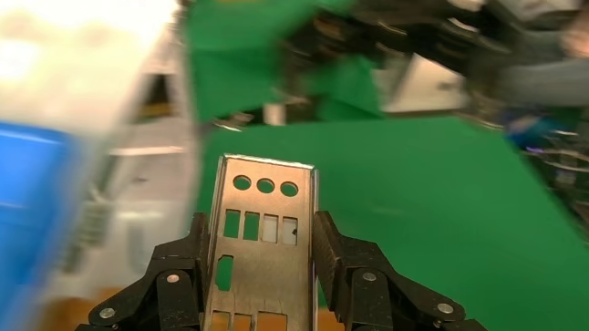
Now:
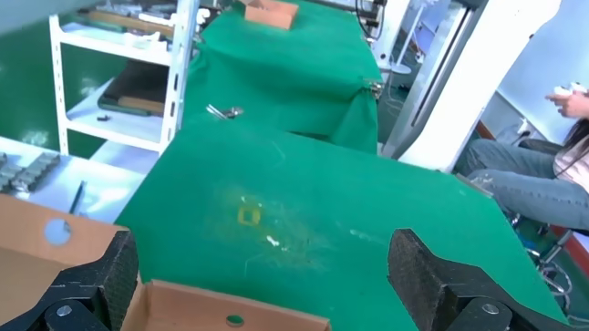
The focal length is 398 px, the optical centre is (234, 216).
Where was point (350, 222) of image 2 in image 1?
[370, 198]
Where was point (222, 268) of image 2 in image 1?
hidden
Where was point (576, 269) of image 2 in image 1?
out of view
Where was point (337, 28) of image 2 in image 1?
out of view
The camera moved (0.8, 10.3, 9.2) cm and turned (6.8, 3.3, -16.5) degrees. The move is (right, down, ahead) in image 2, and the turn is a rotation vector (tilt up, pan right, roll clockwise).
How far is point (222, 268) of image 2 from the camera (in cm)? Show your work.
Match in image 1: hidden, so can't triangulate
Depth by eye ≈ 47.2 cm
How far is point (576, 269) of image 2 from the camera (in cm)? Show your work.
Match in image 1: out of view, so can't triangulate
Depth by eye ≈ 211.8 cm
